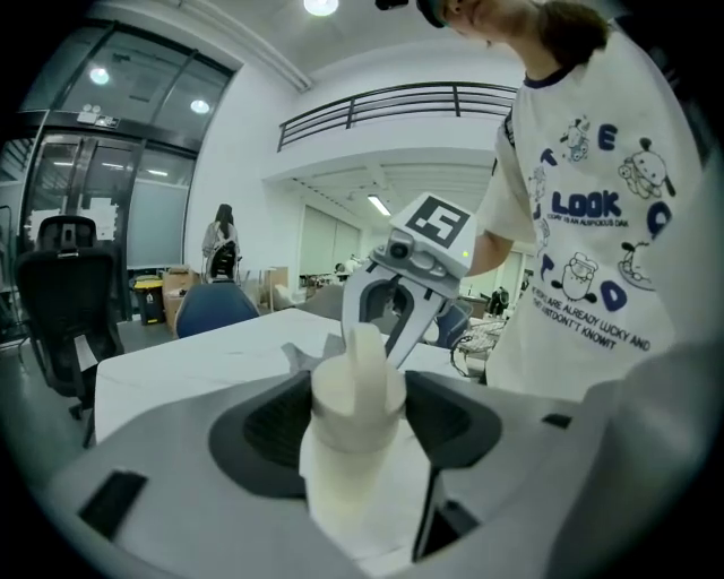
Prompt: depth from camera for the point at (361, 276)
Measure in m.
Response: 0.18 meters

Prompt: Does the point at (226, 370) appear deeper in the image than the point at (309, 224)?
Response: no

Prompt: The point at (304, 167) — depth in m?
Response: 2.21 meters

Prompt: I'm trying to figure out if the point at (255, 215) or the point at (472, 175) is closer to the camera. Which?
Response: the point at (472, 175)

